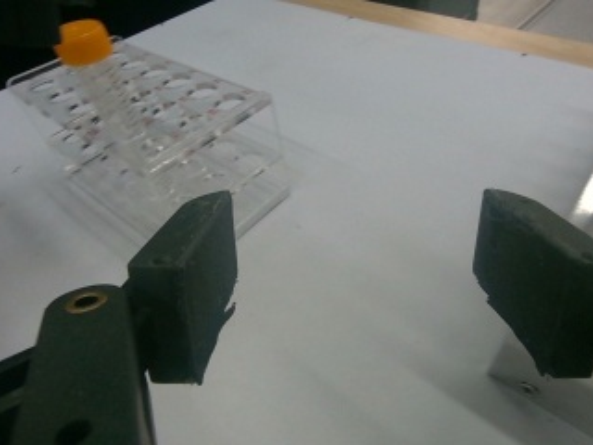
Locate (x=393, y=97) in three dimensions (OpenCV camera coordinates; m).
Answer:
(0.082, -0.105, 0.334)

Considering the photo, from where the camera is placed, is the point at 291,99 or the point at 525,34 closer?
the point at 291,99

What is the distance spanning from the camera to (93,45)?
0.168 m

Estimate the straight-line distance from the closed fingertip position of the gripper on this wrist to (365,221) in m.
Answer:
0.133

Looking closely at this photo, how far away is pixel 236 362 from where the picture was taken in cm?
19.1

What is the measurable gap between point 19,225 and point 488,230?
0.967 feet

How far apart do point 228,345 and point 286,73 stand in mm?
275

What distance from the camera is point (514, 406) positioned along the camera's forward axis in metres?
0.159

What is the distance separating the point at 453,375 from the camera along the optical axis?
172mm

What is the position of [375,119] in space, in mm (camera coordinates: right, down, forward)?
(63, -81, 314)

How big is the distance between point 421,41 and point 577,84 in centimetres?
15.2

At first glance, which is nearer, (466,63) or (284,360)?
(284,360)

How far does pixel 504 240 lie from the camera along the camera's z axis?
85 mm

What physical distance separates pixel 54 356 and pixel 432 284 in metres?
0.180

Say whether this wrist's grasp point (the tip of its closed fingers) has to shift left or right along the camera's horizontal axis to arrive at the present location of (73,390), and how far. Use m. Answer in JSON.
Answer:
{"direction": "left", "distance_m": 0.046}

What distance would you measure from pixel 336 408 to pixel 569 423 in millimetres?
93

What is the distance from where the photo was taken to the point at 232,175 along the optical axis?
0.790ft

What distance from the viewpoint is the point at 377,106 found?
0.328m

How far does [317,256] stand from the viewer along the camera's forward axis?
0.228 meters

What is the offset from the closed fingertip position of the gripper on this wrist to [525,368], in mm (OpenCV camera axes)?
(71, 50, 37)

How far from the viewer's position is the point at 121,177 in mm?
252

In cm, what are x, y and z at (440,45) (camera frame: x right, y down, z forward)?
(14.3, -17.6, 38.9)

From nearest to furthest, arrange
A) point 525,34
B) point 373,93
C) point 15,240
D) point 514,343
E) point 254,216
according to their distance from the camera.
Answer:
point 514,343 → point 254,216 → point 15,240 → point 373,93 → point 525,34

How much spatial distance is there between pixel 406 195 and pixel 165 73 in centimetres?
16.8

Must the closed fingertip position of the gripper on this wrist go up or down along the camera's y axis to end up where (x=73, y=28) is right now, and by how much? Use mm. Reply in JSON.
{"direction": "up", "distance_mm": 86}

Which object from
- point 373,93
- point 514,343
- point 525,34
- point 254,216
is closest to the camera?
point 514,343

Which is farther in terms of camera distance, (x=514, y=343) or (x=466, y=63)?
(x=466, y=63)
